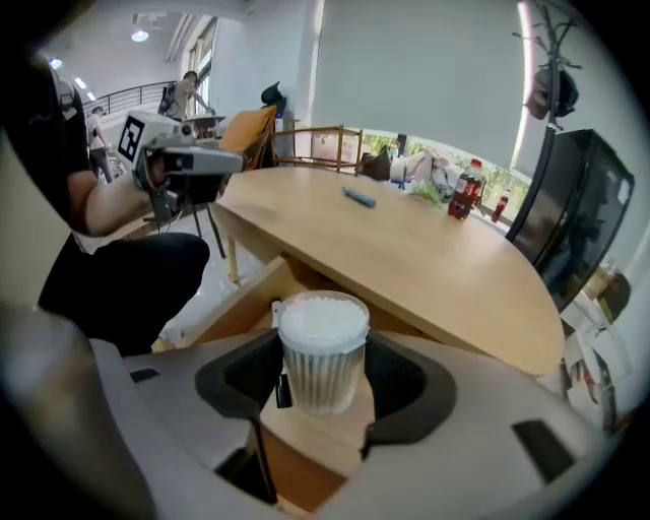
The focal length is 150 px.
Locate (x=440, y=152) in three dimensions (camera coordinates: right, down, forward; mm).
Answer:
(773, -701, 769)

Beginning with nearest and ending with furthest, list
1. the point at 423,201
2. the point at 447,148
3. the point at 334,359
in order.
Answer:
the point at 334,359, the point at 423,201, the point at 447,148

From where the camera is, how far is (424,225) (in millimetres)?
250

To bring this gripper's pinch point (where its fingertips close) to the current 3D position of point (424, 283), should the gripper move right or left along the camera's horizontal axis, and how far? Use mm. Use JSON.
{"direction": "right", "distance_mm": 106}

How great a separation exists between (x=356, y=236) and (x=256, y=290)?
14.8 cm

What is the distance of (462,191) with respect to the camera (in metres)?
0.283

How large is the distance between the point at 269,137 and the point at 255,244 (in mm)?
1251

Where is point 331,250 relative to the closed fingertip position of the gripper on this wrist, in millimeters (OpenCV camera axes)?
(13, -60, 61)

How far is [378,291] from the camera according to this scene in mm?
127

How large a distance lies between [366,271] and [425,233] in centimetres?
16.0

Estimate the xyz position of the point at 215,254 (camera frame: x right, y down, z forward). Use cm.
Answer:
(-67.1, -1.3, 81.6)

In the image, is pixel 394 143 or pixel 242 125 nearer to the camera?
pixel 242 125

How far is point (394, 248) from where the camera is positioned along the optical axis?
0.599ft

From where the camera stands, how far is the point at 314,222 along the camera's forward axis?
216 mm

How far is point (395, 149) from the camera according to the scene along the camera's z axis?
96.4cm

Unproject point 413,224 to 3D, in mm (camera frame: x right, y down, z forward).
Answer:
(157, -56, 248)

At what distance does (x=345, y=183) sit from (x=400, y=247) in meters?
0.340

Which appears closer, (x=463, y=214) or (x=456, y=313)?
(x=456, y=313)

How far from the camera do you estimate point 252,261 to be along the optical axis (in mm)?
798

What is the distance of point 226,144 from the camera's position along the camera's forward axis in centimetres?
70.1

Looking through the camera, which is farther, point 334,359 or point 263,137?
point 263,137

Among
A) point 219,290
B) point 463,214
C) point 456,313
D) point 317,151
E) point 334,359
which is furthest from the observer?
point 317,151

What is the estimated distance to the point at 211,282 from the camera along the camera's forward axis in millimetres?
662

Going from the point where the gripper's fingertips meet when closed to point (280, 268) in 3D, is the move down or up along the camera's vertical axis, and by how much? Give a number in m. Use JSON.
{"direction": "up", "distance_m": 0.036}

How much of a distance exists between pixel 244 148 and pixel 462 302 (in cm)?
86.9

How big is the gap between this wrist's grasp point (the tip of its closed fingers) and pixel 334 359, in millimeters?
35

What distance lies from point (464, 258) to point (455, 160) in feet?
4.055
